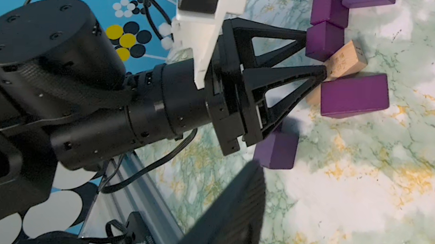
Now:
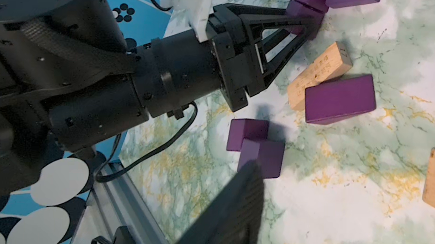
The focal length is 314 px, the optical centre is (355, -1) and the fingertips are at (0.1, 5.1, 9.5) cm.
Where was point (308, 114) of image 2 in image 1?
[324, 108]
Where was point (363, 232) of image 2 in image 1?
[375, 223]
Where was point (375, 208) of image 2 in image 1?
[387, 200]
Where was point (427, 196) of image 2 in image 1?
out of view
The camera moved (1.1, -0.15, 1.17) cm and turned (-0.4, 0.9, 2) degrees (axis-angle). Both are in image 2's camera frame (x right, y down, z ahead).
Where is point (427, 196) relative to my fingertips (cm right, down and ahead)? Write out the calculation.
Match in image 1: out of view, so can't triangulate
Depth ≈ 18.4 cm
Right of the camera ≈ 4.2 cm
Down from the camera ≈ 10.8 cm
From the fingertips = (right, down, depth) − fingertips = (4.2, 10.8, 18.4) − (0.1, 5.1, 9.5) = (4.1, 5.7, 8.9) cm
Between the fingers? no
